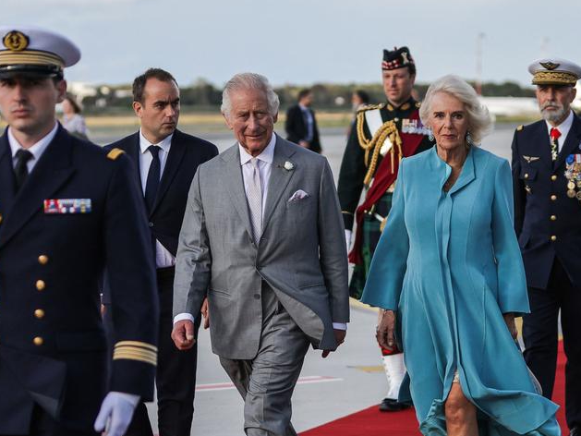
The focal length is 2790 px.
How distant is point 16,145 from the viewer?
795cm

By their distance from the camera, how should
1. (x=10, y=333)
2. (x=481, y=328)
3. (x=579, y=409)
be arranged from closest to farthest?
1. (x=10, y=333)
2. (x=481, y=328)
3. (x=579, y=409)

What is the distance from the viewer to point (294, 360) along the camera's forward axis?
11.5 m

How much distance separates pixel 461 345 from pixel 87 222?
3726 millimetres

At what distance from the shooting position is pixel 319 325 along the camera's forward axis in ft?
37.4

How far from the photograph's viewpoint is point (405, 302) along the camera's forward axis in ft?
38.3

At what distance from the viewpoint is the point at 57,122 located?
8.04 metres

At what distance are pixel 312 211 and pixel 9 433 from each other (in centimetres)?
425

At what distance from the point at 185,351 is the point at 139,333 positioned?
505 cm

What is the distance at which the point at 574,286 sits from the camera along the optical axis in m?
14.5

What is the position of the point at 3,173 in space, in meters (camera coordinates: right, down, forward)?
(-0.81, -0.13, 7.88)

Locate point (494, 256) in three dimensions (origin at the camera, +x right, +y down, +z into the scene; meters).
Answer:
(0.84, 0.16, 11.53)

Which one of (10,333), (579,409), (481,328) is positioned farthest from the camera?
(579,409)

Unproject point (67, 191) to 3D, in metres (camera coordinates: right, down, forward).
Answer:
(-0.63, -0.07, 7.87)

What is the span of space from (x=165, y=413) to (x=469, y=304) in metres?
2.09

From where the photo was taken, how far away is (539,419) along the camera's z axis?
1120 centimetres

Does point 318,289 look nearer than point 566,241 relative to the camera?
Yes

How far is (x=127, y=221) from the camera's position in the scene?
7.89 meters

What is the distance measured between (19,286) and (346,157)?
8.86 metres

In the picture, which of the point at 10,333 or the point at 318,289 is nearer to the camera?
the point at 10,333

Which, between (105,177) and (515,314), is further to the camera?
(515,314)

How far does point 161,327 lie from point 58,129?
4.93m

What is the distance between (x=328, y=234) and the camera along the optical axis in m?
11.8
